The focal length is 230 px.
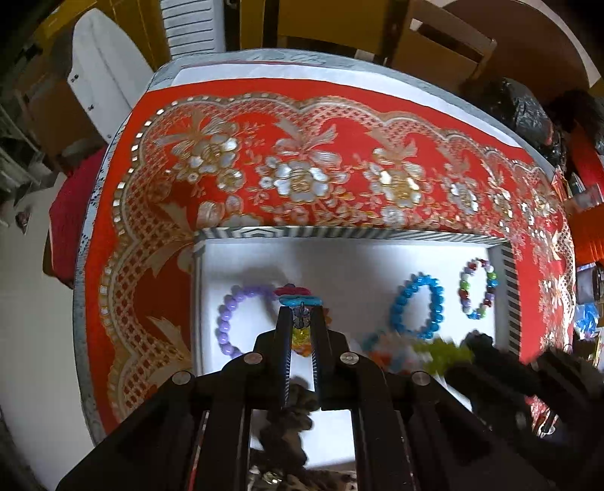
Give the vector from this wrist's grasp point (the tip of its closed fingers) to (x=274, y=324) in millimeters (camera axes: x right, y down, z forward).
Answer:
(-22, 20, 44)

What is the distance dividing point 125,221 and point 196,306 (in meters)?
0.12

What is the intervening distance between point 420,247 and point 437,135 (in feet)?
0.64

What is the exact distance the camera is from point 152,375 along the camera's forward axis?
149 mm

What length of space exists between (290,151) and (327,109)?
8.5cm

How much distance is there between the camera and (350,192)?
0.21m

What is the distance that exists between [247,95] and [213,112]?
4.9cm

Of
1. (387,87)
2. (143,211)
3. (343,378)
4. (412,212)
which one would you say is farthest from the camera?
(387,87)

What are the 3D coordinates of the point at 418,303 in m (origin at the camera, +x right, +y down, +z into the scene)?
(0.108, 0.046, 0.195)

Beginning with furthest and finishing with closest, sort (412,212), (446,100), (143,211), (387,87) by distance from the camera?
1. (446,100)
2. (387,87)
3. (412,212)
4. (143,211)

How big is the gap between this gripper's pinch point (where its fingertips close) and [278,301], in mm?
51

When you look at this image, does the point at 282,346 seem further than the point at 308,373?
No

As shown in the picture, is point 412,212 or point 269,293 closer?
point 269,293

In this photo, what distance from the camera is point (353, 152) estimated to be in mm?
228

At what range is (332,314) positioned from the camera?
18.3 centimetres

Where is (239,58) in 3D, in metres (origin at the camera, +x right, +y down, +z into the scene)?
(-0.097, -0.299, 0.251)

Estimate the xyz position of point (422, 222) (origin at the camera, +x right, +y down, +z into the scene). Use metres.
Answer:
(0.127, -0.033, 0.220)

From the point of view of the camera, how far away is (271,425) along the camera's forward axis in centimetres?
14.0

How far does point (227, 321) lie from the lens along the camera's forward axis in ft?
0.55

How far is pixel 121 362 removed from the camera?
0.476 feet

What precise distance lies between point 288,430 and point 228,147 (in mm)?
251

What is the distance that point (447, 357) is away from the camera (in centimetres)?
8.7

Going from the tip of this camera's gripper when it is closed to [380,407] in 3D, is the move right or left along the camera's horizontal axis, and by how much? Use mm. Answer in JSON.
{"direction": "right", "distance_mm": 23}

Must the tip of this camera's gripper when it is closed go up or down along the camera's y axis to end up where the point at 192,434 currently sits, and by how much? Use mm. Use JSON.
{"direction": "down", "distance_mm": 21}

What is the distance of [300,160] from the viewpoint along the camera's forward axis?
21.6 centimetres

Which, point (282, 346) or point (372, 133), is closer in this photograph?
point (282, 346)

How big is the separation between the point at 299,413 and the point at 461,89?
1.03 m
